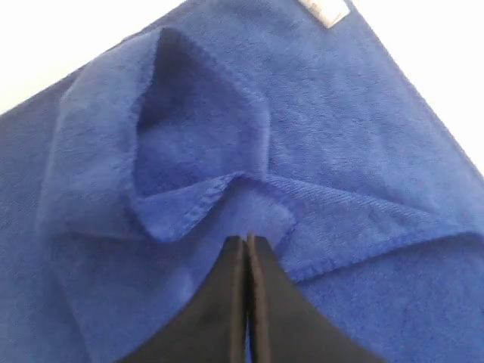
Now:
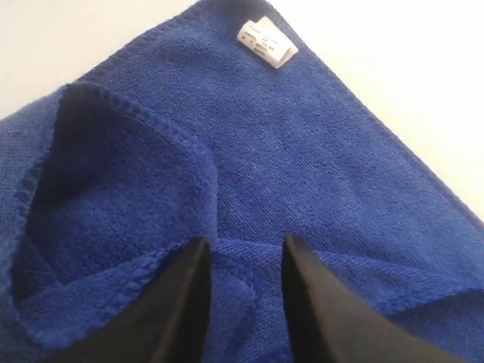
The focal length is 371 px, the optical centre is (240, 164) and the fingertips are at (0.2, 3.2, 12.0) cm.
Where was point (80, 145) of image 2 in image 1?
[160, 83]
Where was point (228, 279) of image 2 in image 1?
[274, 206]
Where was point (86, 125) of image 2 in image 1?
[167, 66]
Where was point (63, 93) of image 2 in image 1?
[161, 35]
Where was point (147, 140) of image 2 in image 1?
[213, 84]
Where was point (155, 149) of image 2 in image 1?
[219, 93]
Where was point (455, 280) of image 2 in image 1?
[456, 224]
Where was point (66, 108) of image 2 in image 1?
[163, 49]
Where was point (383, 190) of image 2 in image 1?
[407, 146]
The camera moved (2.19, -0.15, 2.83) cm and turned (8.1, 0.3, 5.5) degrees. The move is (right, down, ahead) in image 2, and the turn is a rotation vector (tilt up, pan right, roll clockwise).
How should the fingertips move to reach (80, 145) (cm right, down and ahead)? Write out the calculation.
In image 1: (160, 83)
Lens distortion: small
With the camera's turn undone = (160, 83) rotated by (-8.1, -0.3, -5.5) degrees = (155, 144)
Parallax in x = 155 - 80 = 75 px
Pixels from centre = 155 - 240 = -85 px
Depth = (focal length × move right - pixels from centre × move ahead) / parallax = (371 × 2.19 - (-85) × 2.83) / 75 = (812.49 - (-240.55)) / 75 = 1053.04 / 75 = 14.0 cm
Right of the camera = (x - centre x) × depth / focal length = (80 - 240) × 14.0 / 371 = -6.0 cm
Down from the camera = (y - centre y) × depth / focal length = (145 - 164) × 14.0 / 371 = -0.7 cm
Offset = (right, down, depth) - fingertips = (-6.0, -0.7, 14.0) - (0.2, 3.2, 12.0) = (-6.2, -3.9, 2.0) cm
Would the fingertips close on that exact spot? no
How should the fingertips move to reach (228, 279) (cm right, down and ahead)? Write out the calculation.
In image 1: (274, 206)
Lens distortion: small
With the camera's turn undone = (274, 206) rotated by (-8.1, -0.3, -5.5) degrees = (279, 257)
Parallax in x = 279 - 228 = 51 px
Pixels from centre = 279 - 240 = 39 px
Depth = (focal length × move right - pixels from centre × move ahead) / parallax = (371 × 2.19 - 39 × 2.83) / 51 = (812.49 - 110.37) / 51 = 702.12 / 51 = 13.8 cm
Right of the camera = (x - centre x) × depth / focal length = (228 - 240) × 13.8 / 371 = -0.4 cm
Down from the camera = (y - centre y) × depth / focal length = (279 - 164) × 13.8 / 371 = 4.3 cm
Offset = (right, down, depth) - fingertips = (-0.4, 4.3, 13.8) - (0.2, 3.2, 12.0) = (-0.6, 1.1, 1.8) cm
Would the fingertips close on that exact spot? maybe
